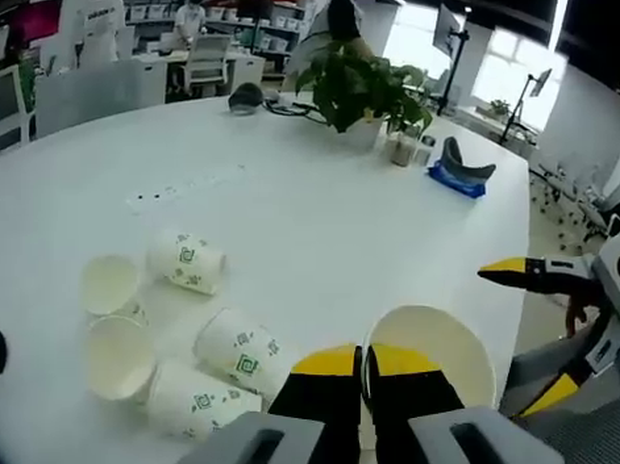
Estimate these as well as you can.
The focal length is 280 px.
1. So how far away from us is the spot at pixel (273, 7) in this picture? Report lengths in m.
2.999 metres
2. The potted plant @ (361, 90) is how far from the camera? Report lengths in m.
0.598 metres
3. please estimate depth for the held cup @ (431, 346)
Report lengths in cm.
12.1 centimetres
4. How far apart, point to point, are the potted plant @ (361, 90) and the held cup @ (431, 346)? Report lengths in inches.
24.6 inches
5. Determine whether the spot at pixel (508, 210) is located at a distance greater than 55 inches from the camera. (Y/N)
N
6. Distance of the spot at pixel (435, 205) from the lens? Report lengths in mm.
594 millimetres
